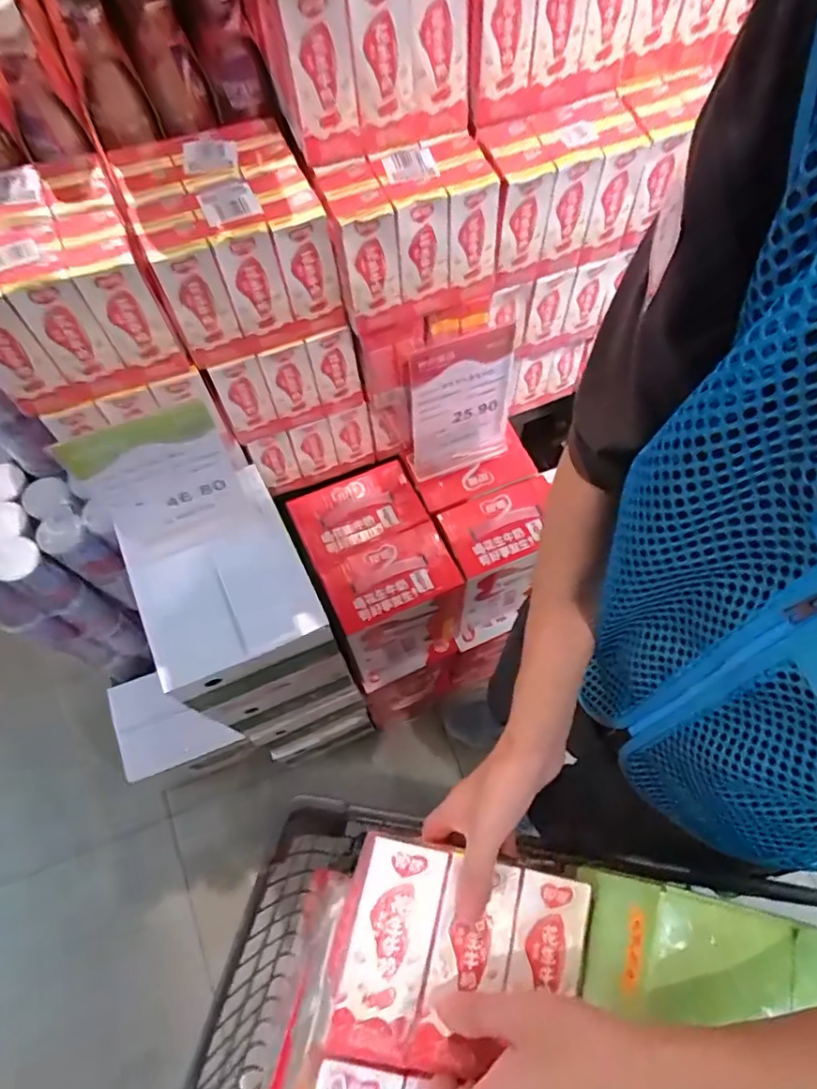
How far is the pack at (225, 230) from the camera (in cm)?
62.0
